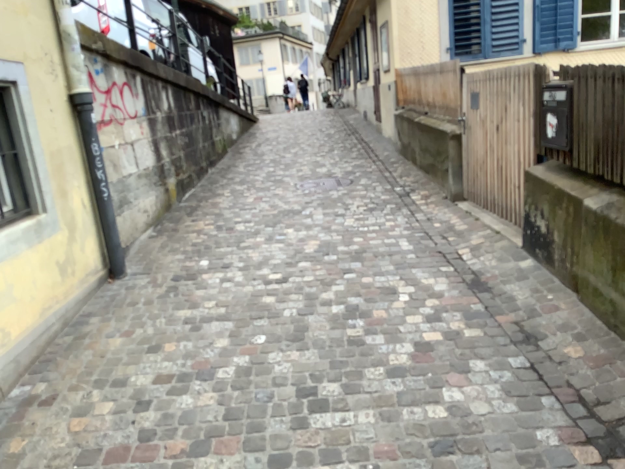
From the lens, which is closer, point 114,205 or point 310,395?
point 310,395

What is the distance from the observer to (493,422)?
205 centimetres

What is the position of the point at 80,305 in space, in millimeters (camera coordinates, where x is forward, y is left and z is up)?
(3396, 1510, -471)

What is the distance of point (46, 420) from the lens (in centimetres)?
229

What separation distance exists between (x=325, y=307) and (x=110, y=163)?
2138 millimetres

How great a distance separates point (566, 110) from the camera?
2969 millimetres

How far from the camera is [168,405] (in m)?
2.33

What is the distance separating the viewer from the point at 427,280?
3.38 m

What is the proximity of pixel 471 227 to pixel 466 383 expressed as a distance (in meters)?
2.23

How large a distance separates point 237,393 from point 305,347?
1.59ft

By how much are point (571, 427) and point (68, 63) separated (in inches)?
144

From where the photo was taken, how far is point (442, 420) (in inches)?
82.1

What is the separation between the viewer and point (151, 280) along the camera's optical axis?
3783 mm

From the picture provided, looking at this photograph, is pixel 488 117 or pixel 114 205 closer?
pixel 114 205

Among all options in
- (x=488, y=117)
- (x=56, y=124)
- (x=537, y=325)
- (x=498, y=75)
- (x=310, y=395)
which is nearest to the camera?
(x=310, y=395)

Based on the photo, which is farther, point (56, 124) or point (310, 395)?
point (56, 124)

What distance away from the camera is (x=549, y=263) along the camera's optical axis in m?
3.22

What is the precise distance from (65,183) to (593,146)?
10.4 feet

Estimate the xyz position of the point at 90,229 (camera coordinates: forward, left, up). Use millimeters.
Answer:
(3664, 1559, 37)

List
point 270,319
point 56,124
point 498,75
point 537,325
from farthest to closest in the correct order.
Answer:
point 498,75, point 56,124, point 270,319, point 537,325

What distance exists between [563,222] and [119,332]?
8.83 ft

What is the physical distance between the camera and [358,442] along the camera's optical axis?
2006 mm

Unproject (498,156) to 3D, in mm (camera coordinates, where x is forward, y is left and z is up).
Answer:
(4082, -1531, 628)
